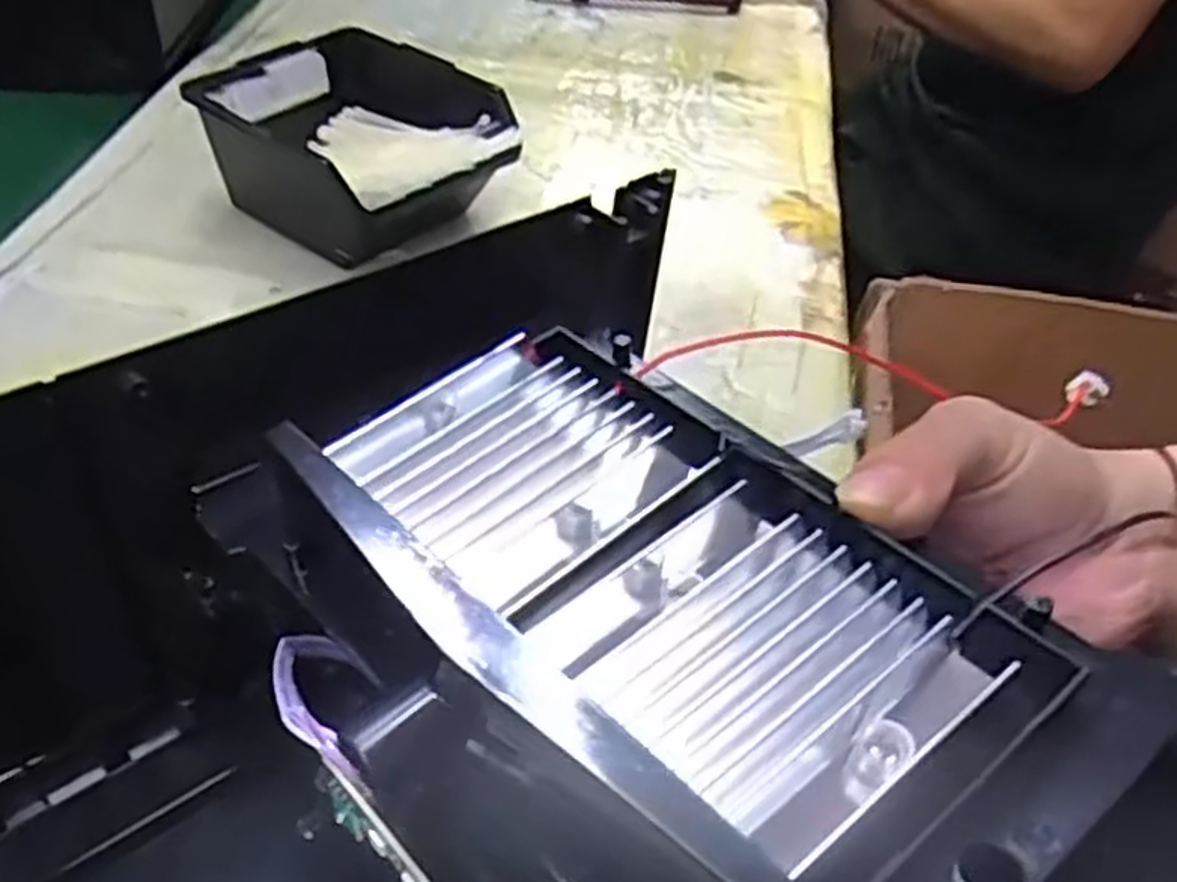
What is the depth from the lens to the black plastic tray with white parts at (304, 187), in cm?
51.3
